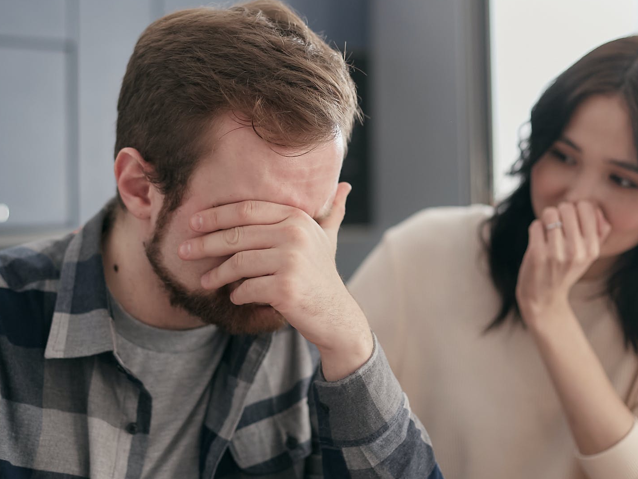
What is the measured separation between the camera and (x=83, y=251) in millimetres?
1047

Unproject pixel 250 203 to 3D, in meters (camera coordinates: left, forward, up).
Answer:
(0.07, 0.92, 0.04)

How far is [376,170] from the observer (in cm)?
282

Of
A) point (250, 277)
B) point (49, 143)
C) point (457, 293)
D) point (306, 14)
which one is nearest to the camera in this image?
point (250, 277)

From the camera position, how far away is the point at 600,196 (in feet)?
3.96

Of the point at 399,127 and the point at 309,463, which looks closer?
the point at 309,463

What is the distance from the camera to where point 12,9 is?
7.12ft

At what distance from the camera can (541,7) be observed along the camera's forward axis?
2.47 meters

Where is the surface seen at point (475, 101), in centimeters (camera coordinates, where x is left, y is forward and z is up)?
(-47, 254, 42)

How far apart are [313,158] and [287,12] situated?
0.20 metres

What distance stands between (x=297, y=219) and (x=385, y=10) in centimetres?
197

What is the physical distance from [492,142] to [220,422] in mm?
1678

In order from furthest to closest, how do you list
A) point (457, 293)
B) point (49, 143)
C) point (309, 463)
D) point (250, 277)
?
point (49, 143), point (457, 293), point (309, 463), point (250, 277)

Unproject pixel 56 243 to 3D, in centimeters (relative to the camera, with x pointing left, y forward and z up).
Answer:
(33, 110, -1)

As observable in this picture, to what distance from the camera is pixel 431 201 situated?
2663 mm

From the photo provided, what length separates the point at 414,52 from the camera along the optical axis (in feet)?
8.79

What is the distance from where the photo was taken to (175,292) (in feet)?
3.27

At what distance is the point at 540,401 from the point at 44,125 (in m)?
1.50

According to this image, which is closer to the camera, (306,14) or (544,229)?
(544,229)

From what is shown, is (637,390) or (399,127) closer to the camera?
(637,390)

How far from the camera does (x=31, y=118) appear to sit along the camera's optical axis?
7.23ft

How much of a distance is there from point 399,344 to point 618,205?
43 centimetres

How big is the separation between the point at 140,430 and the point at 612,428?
2.03 ft
